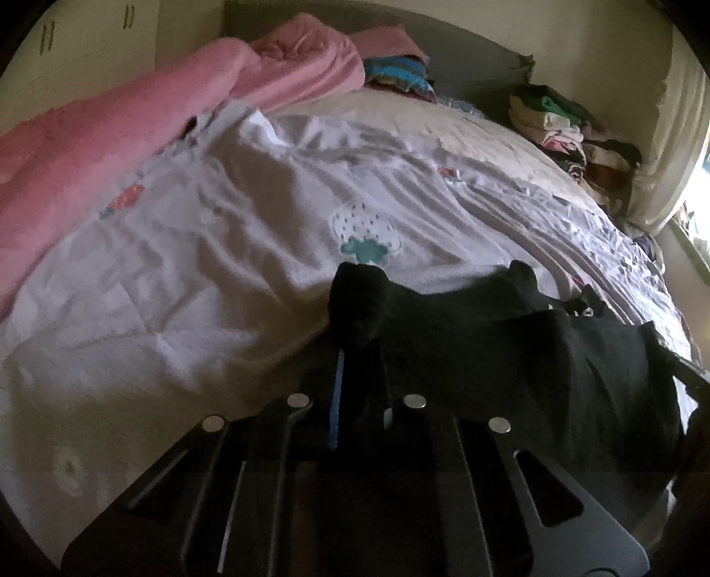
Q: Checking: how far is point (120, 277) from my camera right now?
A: It's 6.0 in away.
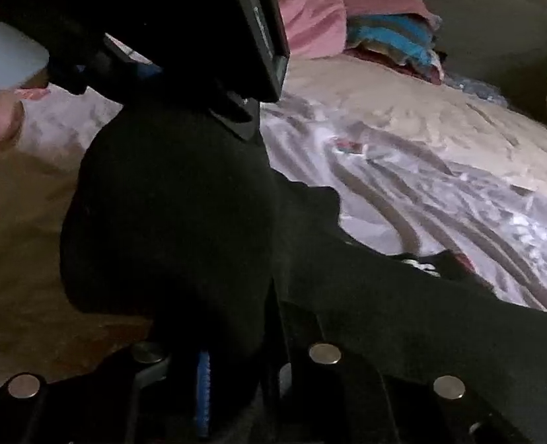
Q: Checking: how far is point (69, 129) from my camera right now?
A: It's 15.9 in away.
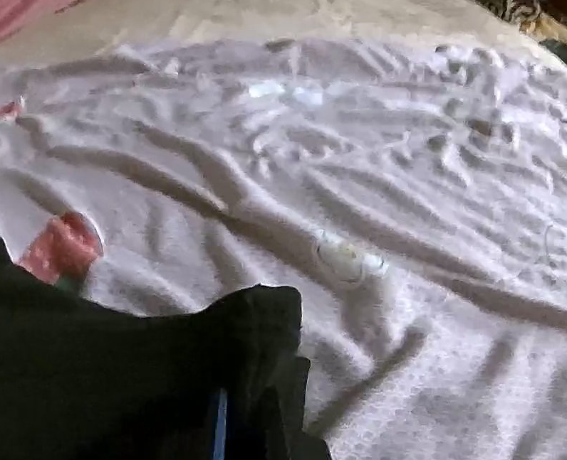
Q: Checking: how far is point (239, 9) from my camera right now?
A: It's 28.2 in away.
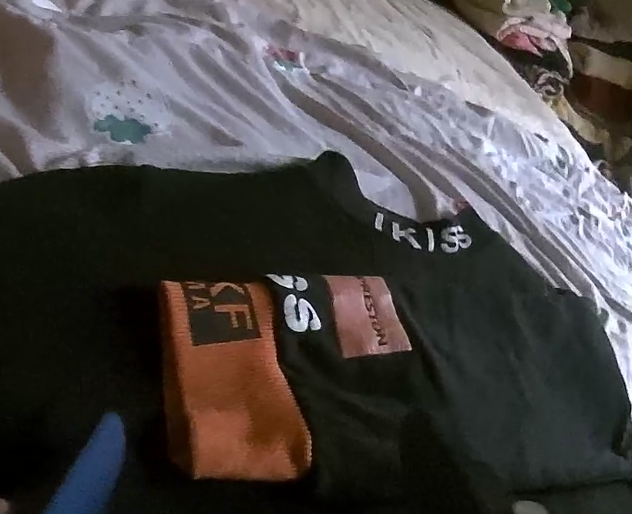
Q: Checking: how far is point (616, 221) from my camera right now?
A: It's 26.1 in away.
